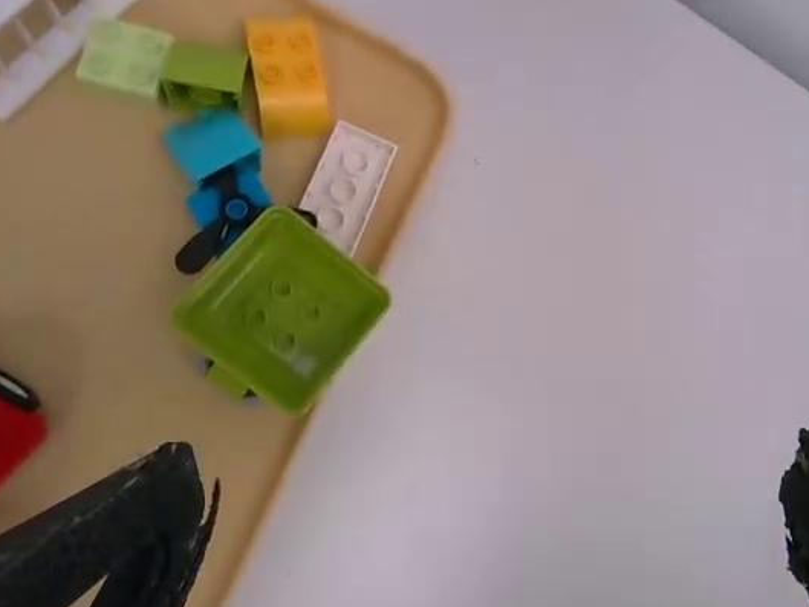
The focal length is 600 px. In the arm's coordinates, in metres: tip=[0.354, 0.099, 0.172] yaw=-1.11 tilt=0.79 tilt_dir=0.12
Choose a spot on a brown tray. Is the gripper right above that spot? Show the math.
Brown tray: at (424, 118)
Spot straight below the gripper: (351, 448)
Offset right in the image ≈ 0.029 m
Offset up in the image ≈ 0.172 m
Image right, in the arm's axes = (cos(yaw), sin(yaw)) = (cos(-1.11), sin(-1.11)) = (0.445, -0.896)
Image up, in the arm's axes = (-sin(yaw), cos(yaw)) = (0.896, 0.445)
Move = offset right × image right + offset up × image up = 0.029 × (0.445, -0.896) + 0.172 × (0.896, 0.445) = (0.167, 0.051) m
Goal = tip + move = (0.354, 0.099) + (0.167, 0.051) = (0.521, 0.150) m
Distance to move = √(0.167² + 0.051²) = 0.175 m
Lined up (within 0.02 m)? 0.175 ≥ 0.02, so no
